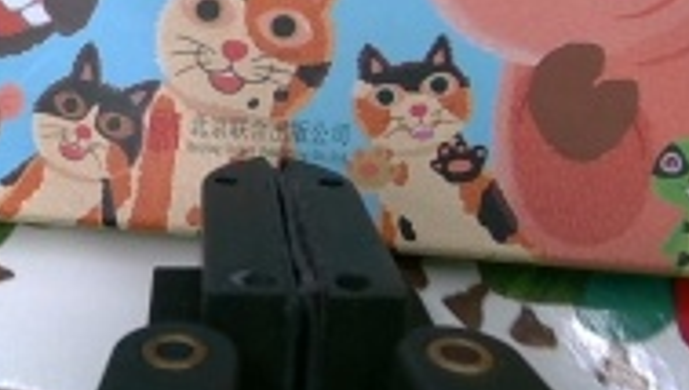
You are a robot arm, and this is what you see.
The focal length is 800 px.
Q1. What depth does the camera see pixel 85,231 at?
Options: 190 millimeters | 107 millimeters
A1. 107 millimeters

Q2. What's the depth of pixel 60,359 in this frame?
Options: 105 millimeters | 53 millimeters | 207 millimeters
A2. 105 millimeters

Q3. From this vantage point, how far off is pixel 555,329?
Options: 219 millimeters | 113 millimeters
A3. 113 millimeters

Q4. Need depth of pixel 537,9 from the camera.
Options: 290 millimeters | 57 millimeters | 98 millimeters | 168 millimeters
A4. 98 millimeters

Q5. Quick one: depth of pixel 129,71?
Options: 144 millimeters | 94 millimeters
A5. 94 millimeters

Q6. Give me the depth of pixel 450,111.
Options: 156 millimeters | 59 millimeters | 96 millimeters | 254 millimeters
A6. 96 millimeters

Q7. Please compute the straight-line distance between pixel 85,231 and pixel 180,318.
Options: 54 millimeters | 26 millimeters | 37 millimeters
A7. 37 millimeters

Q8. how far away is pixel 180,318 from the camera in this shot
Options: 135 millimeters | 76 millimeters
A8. 76 millimeters

